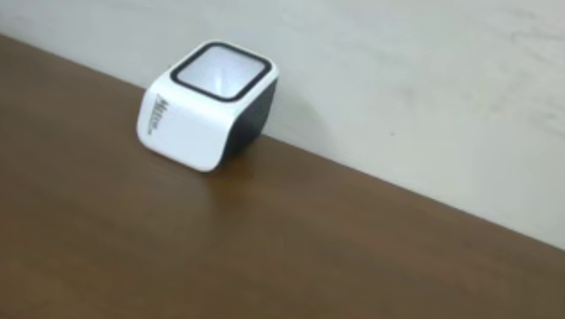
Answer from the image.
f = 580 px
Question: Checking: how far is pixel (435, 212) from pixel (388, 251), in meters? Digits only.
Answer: 0.120

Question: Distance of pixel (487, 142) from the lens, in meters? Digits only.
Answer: 0.586

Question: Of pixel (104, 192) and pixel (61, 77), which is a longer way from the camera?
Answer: pixel (61, 77)

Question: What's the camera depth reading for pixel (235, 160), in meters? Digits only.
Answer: 0.593

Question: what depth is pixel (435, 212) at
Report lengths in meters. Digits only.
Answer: 0.597

